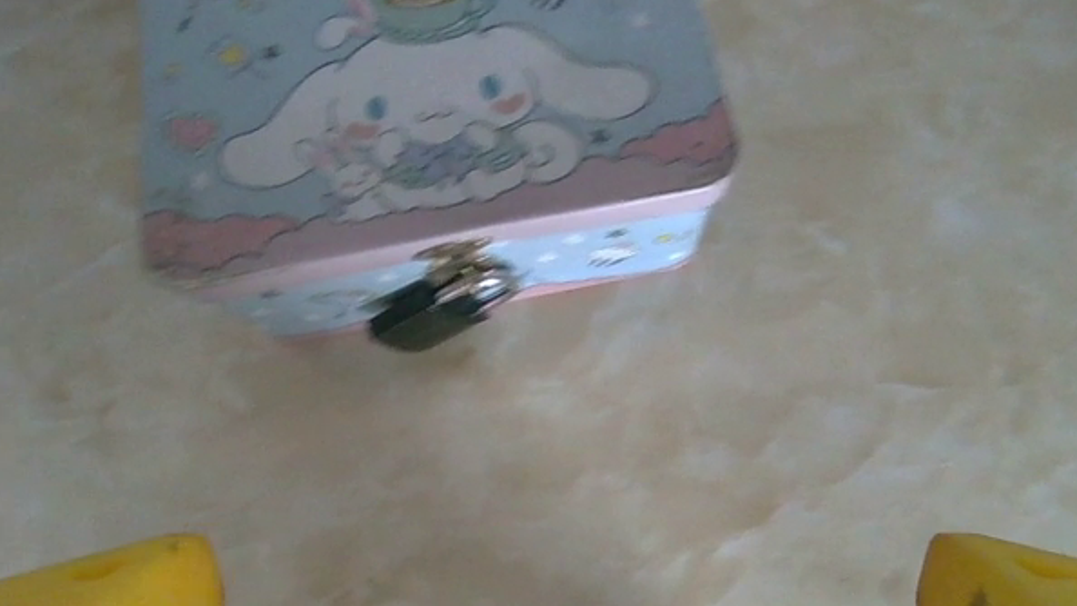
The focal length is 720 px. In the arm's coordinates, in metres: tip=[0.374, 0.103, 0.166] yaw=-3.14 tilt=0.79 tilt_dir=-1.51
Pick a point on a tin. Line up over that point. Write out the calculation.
Tin: pixel (423, 95)
Where the gripper would land: (597, 557)
Error right in the picture ~ -0.048 m
Error up in the picture ~ 0.131 m
Picture right, in the arm's axes = (cos(yaw), sin(yaw)) = (cos(-3.14), sin(-3.14)) = (-1.000, -0.002)
Picture up, in the arm's axes = (-sin(yaw), cos(yaw)) = (0.002, -1.000)
Move = error right * picture right + error up * picture up = -0.048 * (-1.000, -0.002) + 0.131 * (0.002, -1.000) = (0.048, -0.131) m
Goal = tip + move = (0.374, 0.103) + (0.048, -0.131) = (0.422, -0.028) m
Length of the move = sqrt(0.048**2 + (-0.131)**2) = 0.140 m
Lined up before the move (within 0.02 m)? 0.140 >= 0.02, so no
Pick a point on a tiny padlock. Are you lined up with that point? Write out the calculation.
Tiny padlock: pixel (430, 311)
Where the gripper would land: (597, 557)
Error right in the picture ~ -0.052 m
Error up in the picture ~ 0.076 m
Picture right, in the arm's axes = (cos(yaw), sin(yaw)) = (cos(-3.14), sin(-3.14)) = (-1.000, -0.002)
Picture up, in the arm's axes = (-sin(yaw), cos(yaw)) = (0.002, -1.000)
Move = error right * picture right + error up * picture up = -0.052 * (-1.000, -0.002) + 0.076 * (0.002, -1.000) = (0.052, -0.076) m
Goal = tip + move = (0.374, 0.103) + (0.052, -0.076) = (0.426, 0.027) m
Length of the move = sqrt(0.052**2 + (-0.076)**2) = 0.092 m
Lined up (within 0.02 m)? 0.092 >= 0.02, so no
